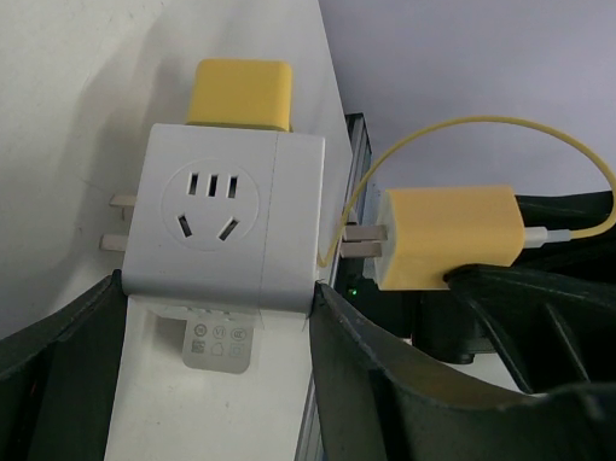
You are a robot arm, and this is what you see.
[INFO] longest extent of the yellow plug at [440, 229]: 0.045 m
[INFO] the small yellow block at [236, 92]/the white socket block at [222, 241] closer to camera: the white socket block
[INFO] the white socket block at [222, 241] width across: 0.057 m
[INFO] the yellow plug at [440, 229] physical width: 0.028 m
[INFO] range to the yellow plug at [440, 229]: 0.158 m
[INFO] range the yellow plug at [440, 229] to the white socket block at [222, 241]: 0.074 m
